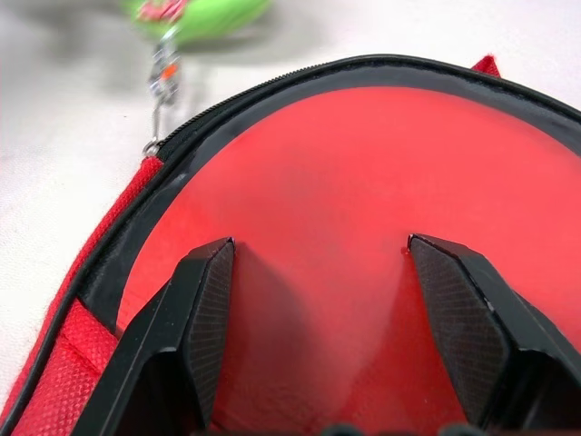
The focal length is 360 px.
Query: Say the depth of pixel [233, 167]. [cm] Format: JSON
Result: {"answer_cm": 11.9}
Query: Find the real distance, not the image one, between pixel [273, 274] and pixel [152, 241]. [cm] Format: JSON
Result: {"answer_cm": 3.7}
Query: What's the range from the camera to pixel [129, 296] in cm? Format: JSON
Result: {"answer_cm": 9.5}
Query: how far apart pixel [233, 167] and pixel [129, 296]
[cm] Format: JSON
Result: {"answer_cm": 5.1}
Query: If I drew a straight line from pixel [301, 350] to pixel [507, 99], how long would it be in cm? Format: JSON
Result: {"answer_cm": 13.0}
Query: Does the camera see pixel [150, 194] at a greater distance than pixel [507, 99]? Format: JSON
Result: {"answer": false}
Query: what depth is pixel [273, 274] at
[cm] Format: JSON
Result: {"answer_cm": 10.2}
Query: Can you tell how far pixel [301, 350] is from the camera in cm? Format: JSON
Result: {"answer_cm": 9.2}
